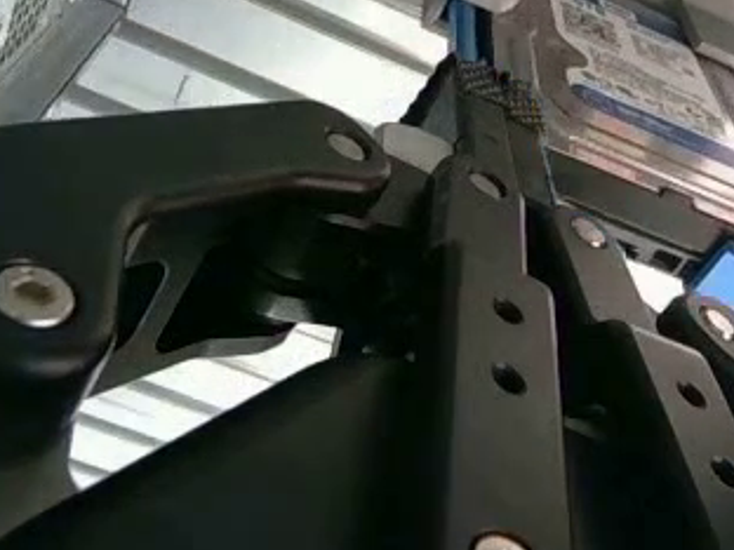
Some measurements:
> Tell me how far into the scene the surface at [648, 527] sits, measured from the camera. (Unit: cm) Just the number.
8.4
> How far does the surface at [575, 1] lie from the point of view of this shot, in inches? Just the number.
12.4
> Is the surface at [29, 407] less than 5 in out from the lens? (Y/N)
Y
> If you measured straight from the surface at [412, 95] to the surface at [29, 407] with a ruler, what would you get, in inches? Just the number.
13.2
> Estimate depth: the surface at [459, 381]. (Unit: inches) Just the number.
3.2
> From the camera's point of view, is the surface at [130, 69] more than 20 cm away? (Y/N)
Y
